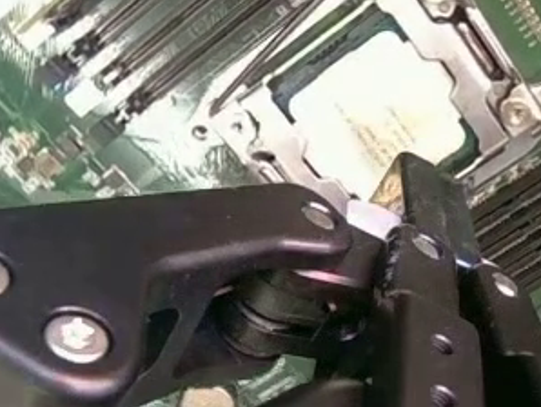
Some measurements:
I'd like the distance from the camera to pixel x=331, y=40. Its depth is about 21.1 cm.
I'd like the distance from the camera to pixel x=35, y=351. Its depth is about 6.8 cm.
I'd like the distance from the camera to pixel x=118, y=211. Its depth is about 9.3 cm.
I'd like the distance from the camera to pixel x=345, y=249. Its depth is about 11.5 cm.
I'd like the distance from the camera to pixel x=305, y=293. Its depth is about 11.2 cm.
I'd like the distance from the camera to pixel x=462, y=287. Its depth is about 12.6 cm.
